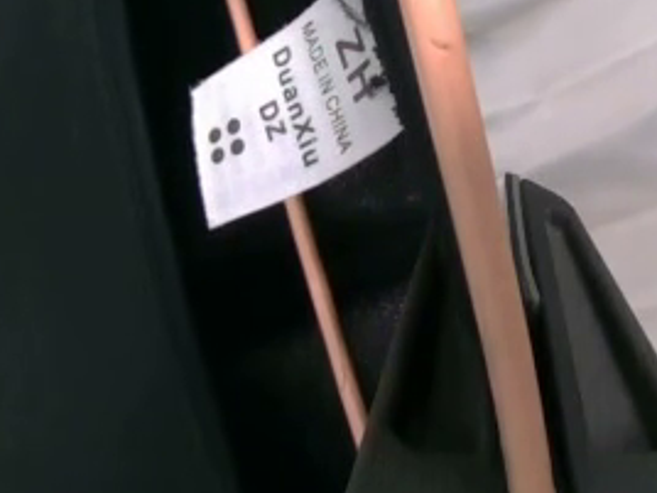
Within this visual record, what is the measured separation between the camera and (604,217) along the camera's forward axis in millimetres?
1293

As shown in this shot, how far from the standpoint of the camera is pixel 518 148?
4.738ft

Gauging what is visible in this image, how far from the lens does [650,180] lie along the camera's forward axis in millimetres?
1216

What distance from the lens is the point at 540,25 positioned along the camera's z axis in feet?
4.575

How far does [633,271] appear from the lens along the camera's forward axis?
127.4 centimetres

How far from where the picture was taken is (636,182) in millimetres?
1240
